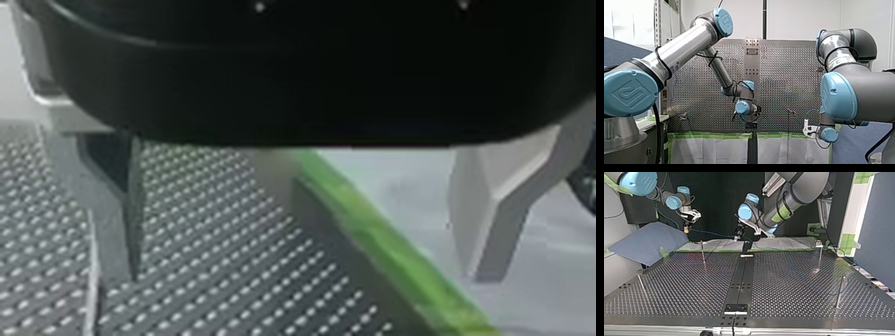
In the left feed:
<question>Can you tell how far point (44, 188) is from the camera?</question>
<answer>26in.</answer>
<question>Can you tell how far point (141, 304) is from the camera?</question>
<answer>20in.</answer>
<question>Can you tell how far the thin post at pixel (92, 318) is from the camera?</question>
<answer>17in.</answer>
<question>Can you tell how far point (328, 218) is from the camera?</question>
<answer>27in.</answer>
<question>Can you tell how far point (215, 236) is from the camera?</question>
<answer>24in.</answer>
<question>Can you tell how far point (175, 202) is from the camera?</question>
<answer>26in.</answer>
